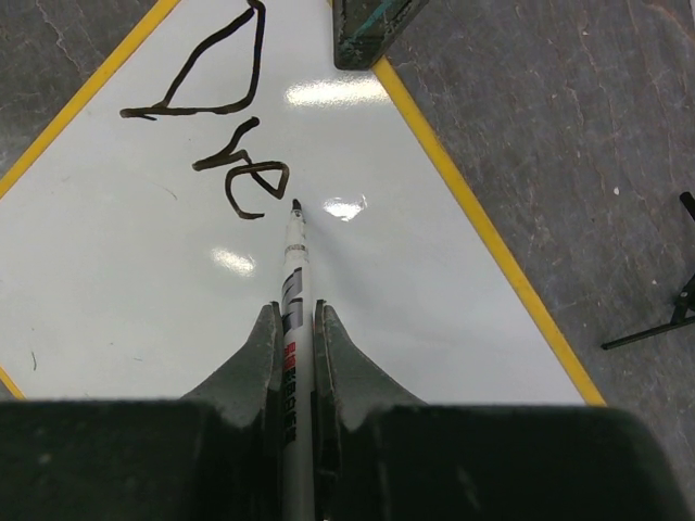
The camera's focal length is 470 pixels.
Q: Find out if the surface at (262, 322) is farther than 6 cm from the camera
A: Yes.
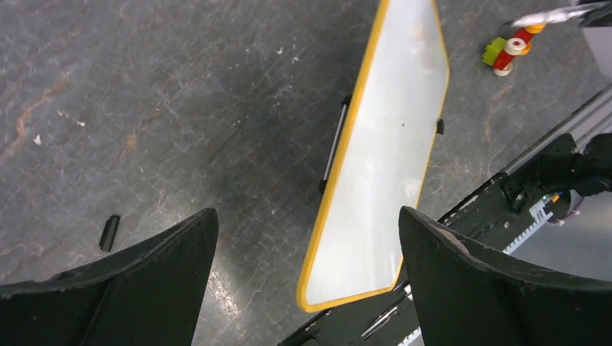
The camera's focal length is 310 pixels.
Q: Find out if the surface at (182, 286) is farther than 6 cm from the camera
A: Yes.
